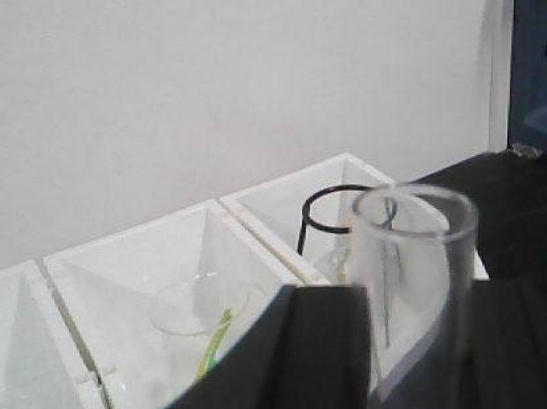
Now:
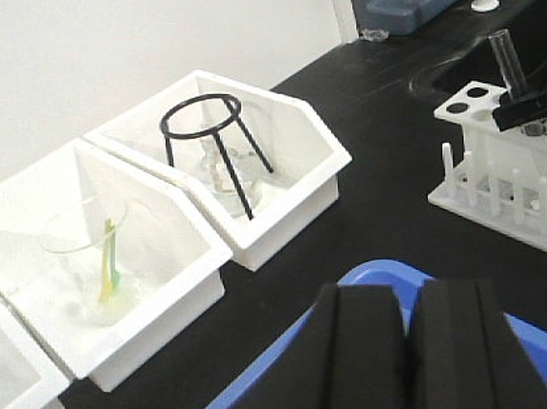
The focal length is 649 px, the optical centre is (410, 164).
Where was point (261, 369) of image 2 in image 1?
out of view
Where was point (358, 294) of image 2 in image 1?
on the gripper
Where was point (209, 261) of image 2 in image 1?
hidden
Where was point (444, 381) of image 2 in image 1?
on the gripper
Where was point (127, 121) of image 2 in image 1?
[266, 192]
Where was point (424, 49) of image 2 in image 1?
out of view
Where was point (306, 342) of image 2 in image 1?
on the gripper
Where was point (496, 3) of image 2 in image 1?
out of view
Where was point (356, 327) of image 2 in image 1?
on the gripper
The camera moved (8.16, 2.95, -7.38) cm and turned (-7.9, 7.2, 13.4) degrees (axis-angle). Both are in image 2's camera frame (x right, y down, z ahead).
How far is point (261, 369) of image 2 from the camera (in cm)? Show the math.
Same point in image 1: out of view, so can't triangulate
Depth by eye ≈ 50.9 cm
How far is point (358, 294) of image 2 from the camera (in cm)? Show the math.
Same point in image 1: it moves with the camera, so can't triangulate
Depth by eye ≈ 11.9 cm
